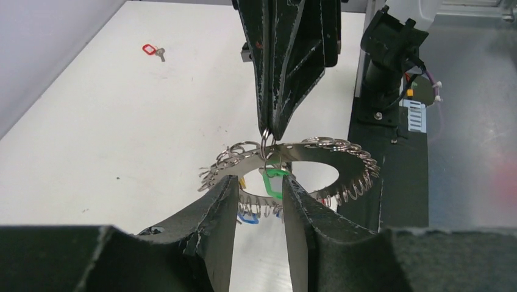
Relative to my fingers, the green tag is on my right.
